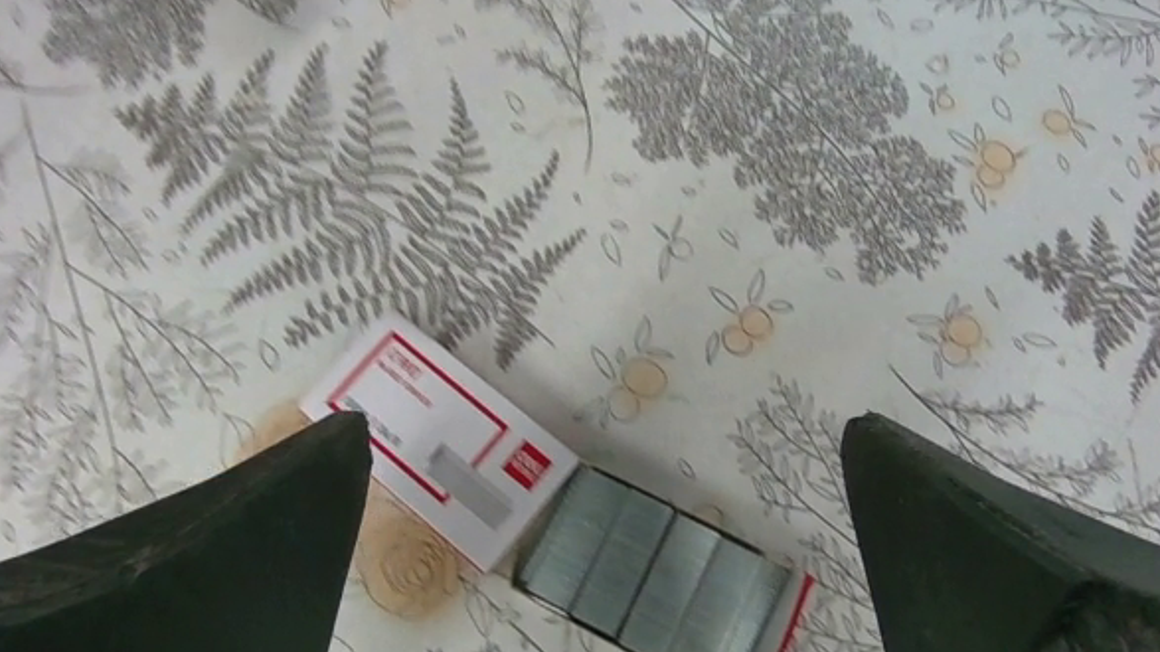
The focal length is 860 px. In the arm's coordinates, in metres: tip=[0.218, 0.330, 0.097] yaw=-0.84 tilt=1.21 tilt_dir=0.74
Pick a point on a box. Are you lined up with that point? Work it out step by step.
Box: pixel (469, 463)
Where the gripper would land, going straight down: (615, 501)
Gap right in the image ≈ -0.039 m
Gap up in the image ≈ 0.011 m
Image right, in the arm's axes = (cos(yaw), sin(yaw)) = (cos(-0.84), sin(-0.84)) = (0.667, -0.745)
Image up, in the arm's axes = (-sin(yaw), cos(yaw)) = (0.745, 0.667)
Move = gap right * image right + gap up * image up = -0.039 * (0.667, -0.745) + 0.011 * (0.745, 0.667) = (-0.018, 0.036) m
New position = tip + move = (0.218, 0.330) + (-0.018, 0.036) = (0.200, 0.366) m
Distance to move = sqrt((-0.018)^2 + 0.036^2) = 0.040 m
Lined up (within 0.02 m)? 0.040 >= 0.02, so no
